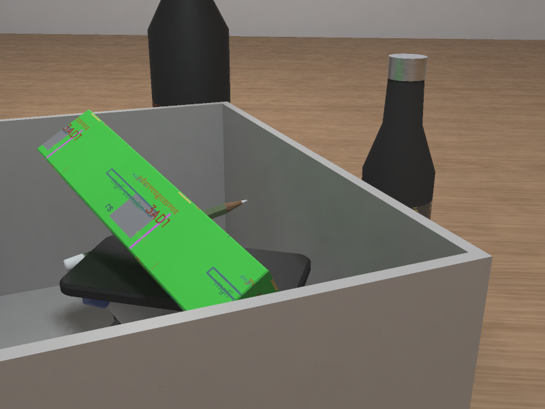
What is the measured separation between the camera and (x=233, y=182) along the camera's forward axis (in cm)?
60.2

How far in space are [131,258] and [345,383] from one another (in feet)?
0.60

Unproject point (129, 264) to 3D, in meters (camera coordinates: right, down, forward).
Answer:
(-0.092, 0.039, 0.390)

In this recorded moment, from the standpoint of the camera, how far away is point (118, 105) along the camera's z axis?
1395 millimetres

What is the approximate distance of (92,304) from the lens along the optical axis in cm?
40.5

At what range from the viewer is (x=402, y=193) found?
48.4 cm

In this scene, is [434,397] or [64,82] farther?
[64,82]

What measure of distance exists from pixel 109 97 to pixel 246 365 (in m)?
1.33

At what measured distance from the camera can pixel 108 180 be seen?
382mm

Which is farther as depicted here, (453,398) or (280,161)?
(280,161)

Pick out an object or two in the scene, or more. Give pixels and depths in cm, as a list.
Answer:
- box (154, 218): 35.5 cm

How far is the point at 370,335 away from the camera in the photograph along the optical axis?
0.27 m

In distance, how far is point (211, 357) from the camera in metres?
0.24

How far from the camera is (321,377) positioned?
266mm

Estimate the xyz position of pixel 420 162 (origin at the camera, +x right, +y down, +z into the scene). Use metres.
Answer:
(0.118, -0.033, 0.483)

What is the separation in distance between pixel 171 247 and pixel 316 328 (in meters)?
0.12

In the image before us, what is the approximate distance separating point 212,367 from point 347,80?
5.120 ft

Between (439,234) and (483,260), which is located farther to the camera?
(439,234)
